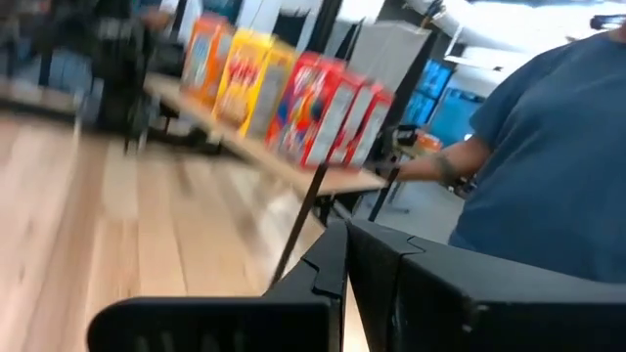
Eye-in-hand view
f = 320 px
how far away is point <254, 123> from the camera in this shot
1: 0.15 meters
2: 0.74 meters
3: 0.26 meters
4: 0.44 meters

4

What distance separates point <510, 325> from the camera?
1: 0.02 meters
2: 0.03 meters

2

I'd like to know the distance between point <203, 109> and point <92, 267>.
1: 0.54 meters
2: 0.25 meters
3: 0.12 meters

2

Point <92, 267> is how far from the camera?
1: 0.15 meters
2: 0.23 meters
3: 0.35 meters
4: 0.10 meters

3

Which is farther away in this picture, point <15, 128> or point <50, 229>?
1: point <50, 229>
2: point <15, 128>

2

Which is closer: point <280, 147>, point <203, 109>?
1: point <203, 109>
2: point <280, 147>

2

